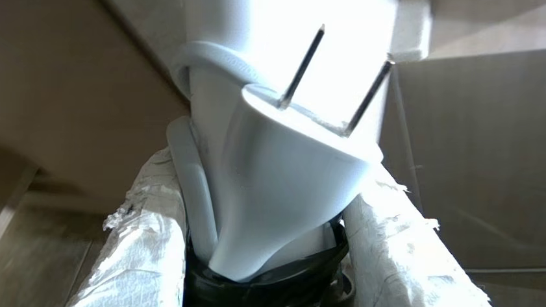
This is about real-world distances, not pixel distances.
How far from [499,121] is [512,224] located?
0.771 feet

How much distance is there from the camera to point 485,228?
0.69 m

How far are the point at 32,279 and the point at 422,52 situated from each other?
2.086 feet

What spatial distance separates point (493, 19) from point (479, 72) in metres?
0.06

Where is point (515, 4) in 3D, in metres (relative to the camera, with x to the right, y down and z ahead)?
(0.250, -0.153, 0.473)

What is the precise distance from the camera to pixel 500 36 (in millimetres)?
457

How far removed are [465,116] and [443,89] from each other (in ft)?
0.17

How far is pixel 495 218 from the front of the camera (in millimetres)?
660

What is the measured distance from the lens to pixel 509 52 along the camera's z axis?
0.45 m

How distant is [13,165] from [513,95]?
673 mm

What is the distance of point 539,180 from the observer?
0.58 metres

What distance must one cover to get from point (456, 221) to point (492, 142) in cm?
18.9

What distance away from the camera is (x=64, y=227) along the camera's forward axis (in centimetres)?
64.7

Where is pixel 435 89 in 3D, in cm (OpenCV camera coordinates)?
(17.7, -7.0, 48.8)

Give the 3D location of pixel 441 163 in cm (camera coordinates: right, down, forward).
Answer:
(21.9, 1.4, 57.7)

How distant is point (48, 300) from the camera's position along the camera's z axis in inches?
22.75

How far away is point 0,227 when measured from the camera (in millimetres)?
553

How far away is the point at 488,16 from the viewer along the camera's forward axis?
0.47 meters
